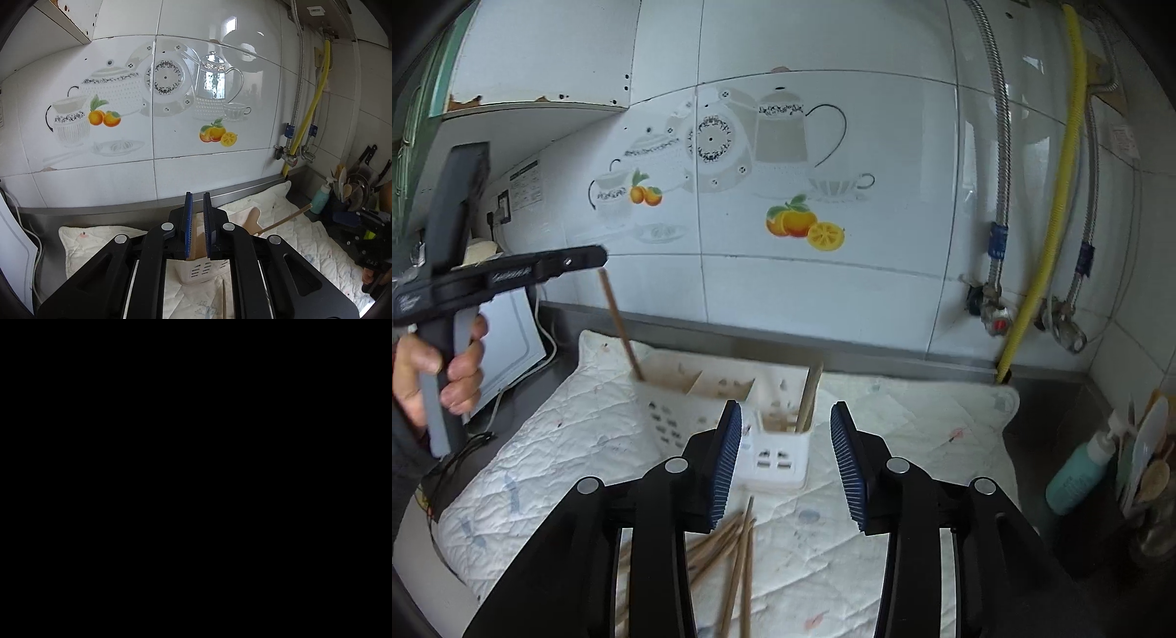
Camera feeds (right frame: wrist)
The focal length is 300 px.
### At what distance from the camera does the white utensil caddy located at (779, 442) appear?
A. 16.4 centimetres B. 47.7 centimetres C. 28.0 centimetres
C

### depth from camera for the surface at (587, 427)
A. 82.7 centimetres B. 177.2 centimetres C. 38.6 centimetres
C

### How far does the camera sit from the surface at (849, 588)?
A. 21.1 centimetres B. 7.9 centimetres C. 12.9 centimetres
A

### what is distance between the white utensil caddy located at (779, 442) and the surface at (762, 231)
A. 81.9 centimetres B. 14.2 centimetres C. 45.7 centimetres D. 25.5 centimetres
D

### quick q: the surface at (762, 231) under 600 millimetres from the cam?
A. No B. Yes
B

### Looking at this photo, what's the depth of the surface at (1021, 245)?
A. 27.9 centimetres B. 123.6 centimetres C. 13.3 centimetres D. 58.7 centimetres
A

